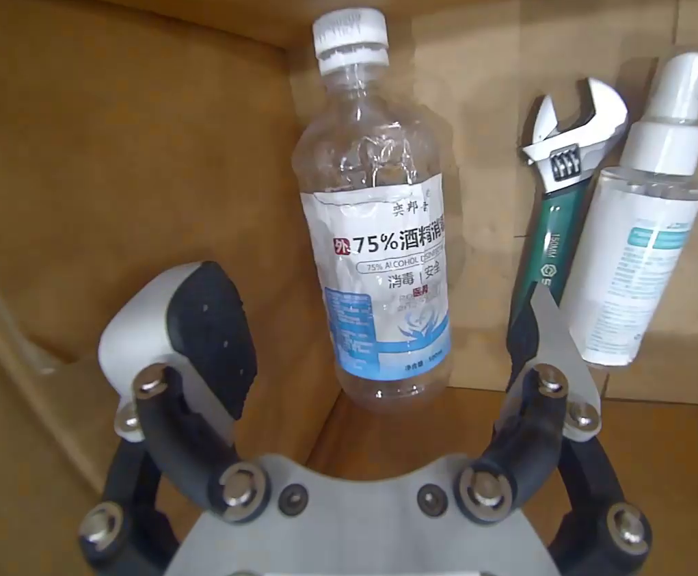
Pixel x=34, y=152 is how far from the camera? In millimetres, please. Around 77 mm.
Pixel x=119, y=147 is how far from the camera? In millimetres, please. Around 96 mm.
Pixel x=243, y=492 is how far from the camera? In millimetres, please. Around 59 mm.
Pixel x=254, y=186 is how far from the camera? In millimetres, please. Around 152 mm.
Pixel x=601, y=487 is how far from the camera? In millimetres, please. Around 65 mm.
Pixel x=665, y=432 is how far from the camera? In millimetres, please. Around 169 mm.
